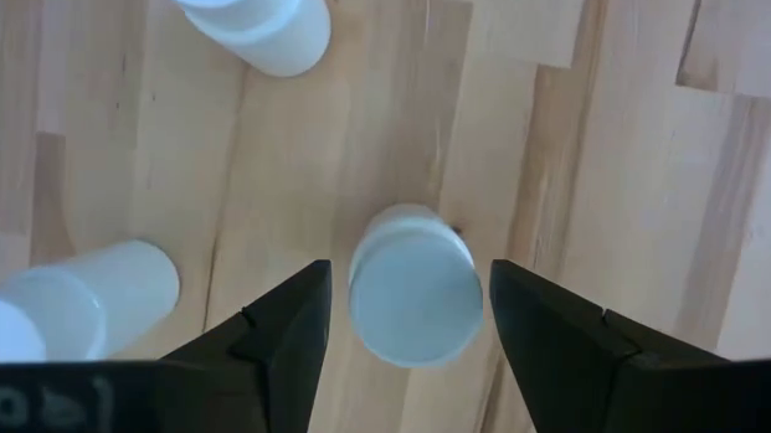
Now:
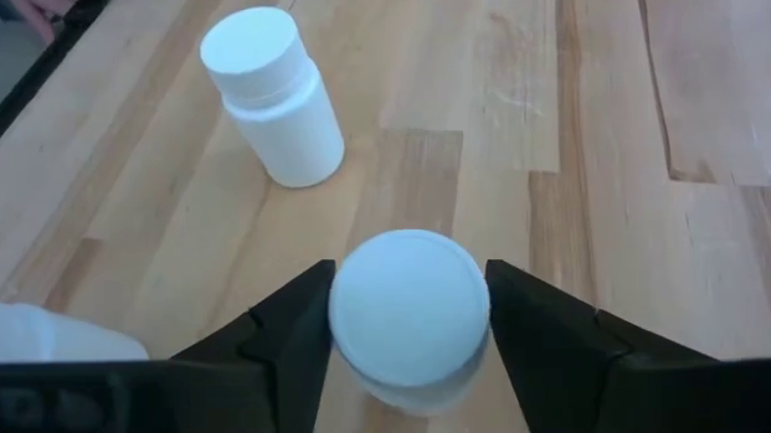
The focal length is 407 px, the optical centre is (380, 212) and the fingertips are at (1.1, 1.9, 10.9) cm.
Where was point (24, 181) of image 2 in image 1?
out of view
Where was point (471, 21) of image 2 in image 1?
out of view
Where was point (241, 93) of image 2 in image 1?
[219, 23]
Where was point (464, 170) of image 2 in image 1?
[470, 59]
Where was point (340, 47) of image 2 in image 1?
out of view
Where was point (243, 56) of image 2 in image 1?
out of view
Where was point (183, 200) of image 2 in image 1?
[144, 85]
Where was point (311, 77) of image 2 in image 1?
out of view
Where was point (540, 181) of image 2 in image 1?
[547, 78]
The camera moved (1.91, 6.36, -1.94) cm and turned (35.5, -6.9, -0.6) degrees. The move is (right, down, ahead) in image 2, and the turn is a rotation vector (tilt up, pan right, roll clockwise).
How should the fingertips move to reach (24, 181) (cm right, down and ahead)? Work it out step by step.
Same point in image 1: out of view, so can't triangulate
Depth ~ 22.4 cm
Right of the camera ~ -19.9 cm
Down from the camera ~ -1.7 cm
From the fingertips = (right, down, depth) - fingertips = (-19.9, -1.7, 22.4) - (1.1, 1.9, 10.9) = (-21.0, -3.6, 11.5) cm
If I closed now, would that point be between the fingertips? no
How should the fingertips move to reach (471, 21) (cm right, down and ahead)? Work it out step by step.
Same point in image 1: out of view, so can't triangulate
Depth ~ 23.5 cm
Right of the camera = (x - centre x) * depth / focal length = (471 - 380) * 23.5 / 407 = 5.3 cm
Down from the camera = (y - centre y) * depth / focal length = (21 - 212) * 23.5 / 407 = -11.0 cm
From the fingertips = (right, down, depth) - fingertips = (5.3, -11.0, 23.5) - (1.1, 1.9, 10.9) = (4.2, -12.9, 12.6) cm
If I closed now, would that point be between the fingertips? no
